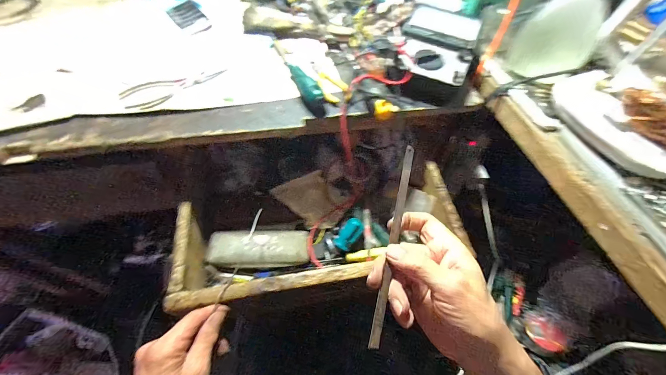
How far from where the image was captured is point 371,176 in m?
0.532

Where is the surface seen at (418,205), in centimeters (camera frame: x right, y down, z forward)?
(13.9, 3.0, 46.8)

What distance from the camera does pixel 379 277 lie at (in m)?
0.260

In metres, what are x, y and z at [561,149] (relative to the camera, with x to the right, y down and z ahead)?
(0.291, -0.049, 0.364)

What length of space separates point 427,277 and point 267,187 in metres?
0.314

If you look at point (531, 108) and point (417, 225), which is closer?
point (417, 225)

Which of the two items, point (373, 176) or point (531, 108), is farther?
point (373, 176)

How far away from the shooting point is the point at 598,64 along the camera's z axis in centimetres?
39.4

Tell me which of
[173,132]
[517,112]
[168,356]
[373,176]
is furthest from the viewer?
[373,176]

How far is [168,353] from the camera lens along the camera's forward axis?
0.283 metres

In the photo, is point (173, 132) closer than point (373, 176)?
Yes

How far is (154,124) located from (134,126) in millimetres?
26

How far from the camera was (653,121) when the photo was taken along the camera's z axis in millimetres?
320

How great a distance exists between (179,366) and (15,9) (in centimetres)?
67.4

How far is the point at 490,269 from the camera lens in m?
0.595

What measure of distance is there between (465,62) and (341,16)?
0.877ft

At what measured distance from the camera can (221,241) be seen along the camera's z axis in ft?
1.446

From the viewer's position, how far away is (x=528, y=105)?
407 mm

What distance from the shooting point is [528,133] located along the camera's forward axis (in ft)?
1.312

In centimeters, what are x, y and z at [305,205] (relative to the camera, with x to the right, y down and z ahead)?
(-4.7, 3.1, 49.7)

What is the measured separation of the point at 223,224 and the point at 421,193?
32.3cm

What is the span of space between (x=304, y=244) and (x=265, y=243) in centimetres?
6.1

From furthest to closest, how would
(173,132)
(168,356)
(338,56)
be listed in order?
(338,56), (173,132), (168,356)
